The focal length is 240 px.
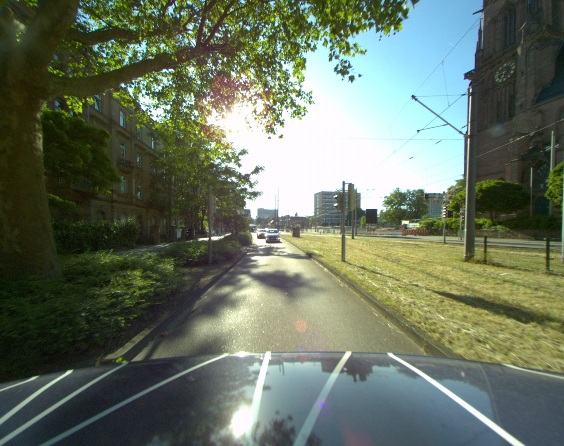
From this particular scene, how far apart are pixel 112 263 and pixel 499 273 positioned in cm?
1174

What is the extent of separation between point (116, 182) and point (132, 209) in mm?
17616

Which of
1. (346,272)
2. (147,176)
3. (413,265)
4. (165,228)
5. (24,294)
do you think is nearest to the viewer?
(24,294)

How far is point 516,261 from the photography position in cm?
1089

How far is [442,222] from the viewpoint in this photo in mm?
41530

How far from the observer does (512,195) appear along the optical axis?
100 ft

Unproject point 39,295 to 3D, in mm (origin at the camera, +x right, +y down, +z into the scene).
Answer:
(-3471, 1038, 3148)

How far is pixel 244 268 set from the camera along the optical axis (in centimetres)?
988

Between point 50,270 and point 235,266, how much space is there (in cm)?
706

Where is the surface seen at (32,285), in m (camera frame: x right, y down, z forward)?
(-3.63, 0.91, 3.20)

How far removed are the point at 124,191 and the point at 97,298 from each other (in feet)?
88.6

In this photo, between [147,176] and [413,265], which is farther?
[147,176]

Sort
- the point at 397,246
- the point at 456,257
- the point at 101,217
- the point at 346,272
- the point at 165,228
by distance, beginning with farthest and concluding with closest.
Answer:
the point at 165,228 > the point at 101,217 > the point at 397,246 > the point at 456,257 > the point at 346,272

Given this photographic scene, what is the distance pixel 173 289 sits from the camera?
14.8 ft

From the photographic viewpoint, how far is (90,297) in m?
3.33

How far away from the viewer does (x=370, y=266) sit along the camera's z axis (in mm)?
9213

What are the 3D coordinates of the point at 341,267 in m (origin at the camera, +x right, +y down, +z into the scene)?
(2.11, 1.62, 8.69)

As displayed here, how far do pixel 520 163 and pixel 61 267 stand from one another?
53785 mm

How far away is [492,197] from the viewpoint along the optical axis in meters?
31.4

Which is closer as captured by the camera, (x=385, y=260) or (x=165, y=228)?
(x=385, y=260)

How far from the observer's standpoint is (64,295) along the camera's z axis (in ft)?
11.3

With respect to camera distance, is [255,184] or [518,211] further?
[518,211]

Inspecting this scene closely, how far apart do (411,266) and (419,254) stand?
4623mm
